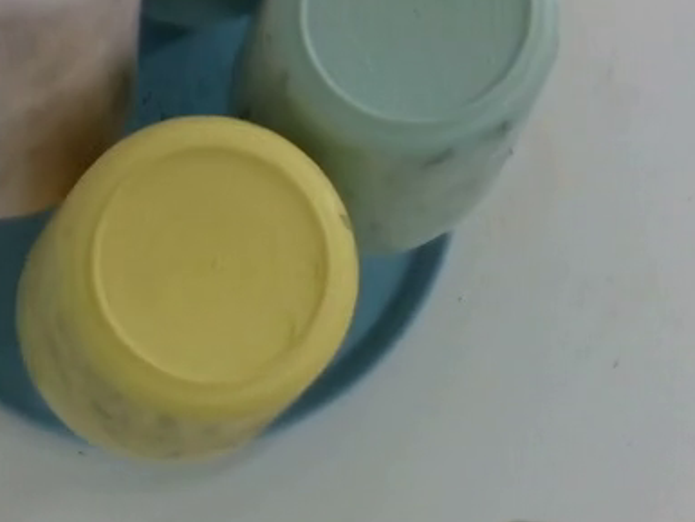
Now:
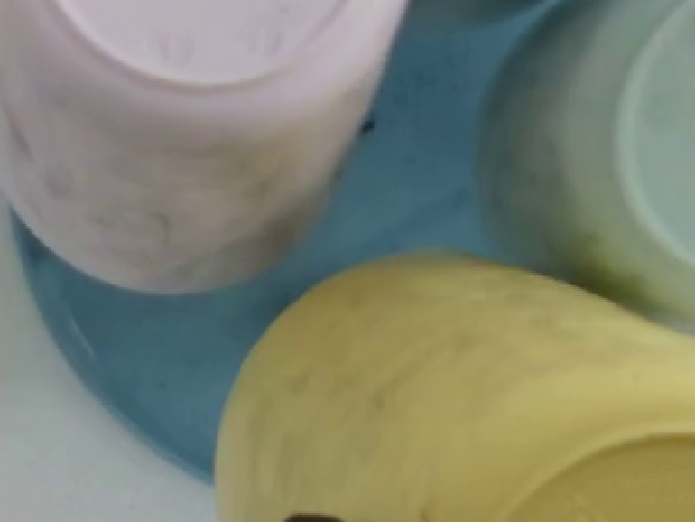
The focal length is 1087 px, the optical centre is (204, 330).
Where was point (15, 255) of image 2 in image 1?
out of view
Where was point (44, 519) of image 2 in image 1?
out of view
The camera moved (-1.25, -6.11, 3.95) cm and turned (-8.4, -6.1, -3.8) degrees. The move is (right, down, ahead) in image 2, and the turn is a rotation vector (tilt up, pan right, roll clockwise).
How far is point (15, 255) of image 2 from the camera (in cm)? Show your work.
Same point in image 1: out of view, so can't triangulate
Estimated depth ~ 31.4 cm
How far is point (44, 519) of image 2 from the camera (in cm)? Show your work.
Same point in image 1: out of view, so can't triangulate
Estimated depth ~ 32.0 cm
